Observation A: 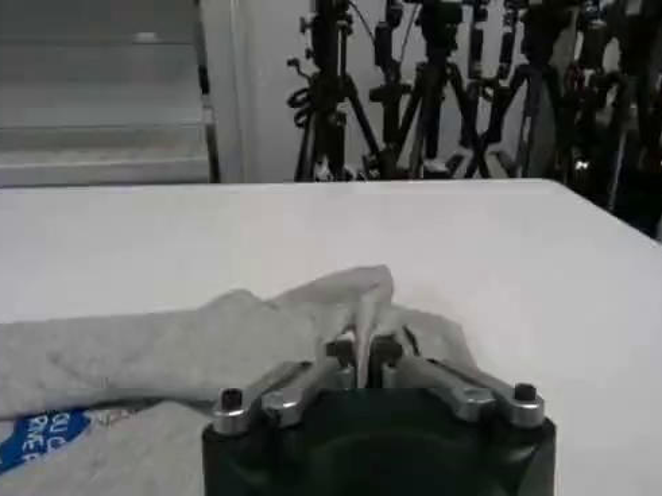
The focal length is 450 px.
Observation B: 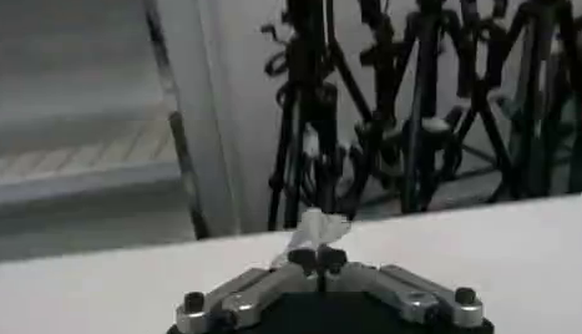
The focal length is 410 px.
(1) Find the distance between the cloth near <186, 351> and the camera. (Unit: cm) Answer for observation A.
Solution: Somewhere near 25.1 centimetres.
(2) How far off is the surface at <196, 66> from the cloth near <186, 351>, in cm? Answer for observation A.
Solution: roughly 112.8 centimetres
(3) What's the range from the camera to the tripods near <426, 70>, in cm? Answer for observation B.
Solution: Roughly 87.2 centimetres from the viewpoint.
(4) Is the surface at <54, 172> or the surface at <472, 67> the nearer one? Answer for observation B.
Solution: The surface at <54, 172>.
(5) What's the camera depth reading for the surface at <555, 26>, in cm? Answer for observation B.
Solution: Somewhere near 87.3 centimetres.
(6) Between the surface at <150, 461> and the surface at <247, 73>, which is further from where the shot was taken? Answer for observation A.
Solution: The surface at <247, 73> is deeper.
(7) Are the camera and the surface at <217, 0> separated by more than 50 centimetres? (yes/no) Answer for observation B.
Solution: yes
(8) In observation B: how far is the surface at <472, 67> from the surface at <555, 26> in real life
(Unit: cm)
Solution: Straight line: 18.4 centimetres.
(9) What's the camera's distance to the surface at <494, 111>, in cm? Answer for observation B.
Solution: Estimated at 108.8 centimetres.
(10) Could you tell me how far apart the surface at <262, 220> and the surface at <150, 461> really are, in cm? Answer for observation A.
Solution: About 29.4 centimetres, straight-line.
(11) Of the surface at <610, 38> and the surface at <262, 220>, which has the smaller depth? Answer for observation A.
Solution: The surface at <262, 220>, by the look of it.
